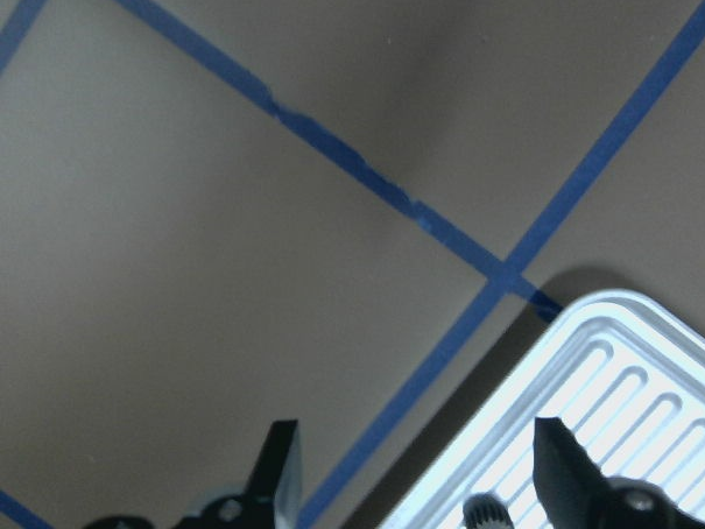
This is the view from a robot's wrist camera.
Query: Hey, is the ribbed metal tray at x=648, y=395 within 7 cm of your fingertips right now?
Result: no
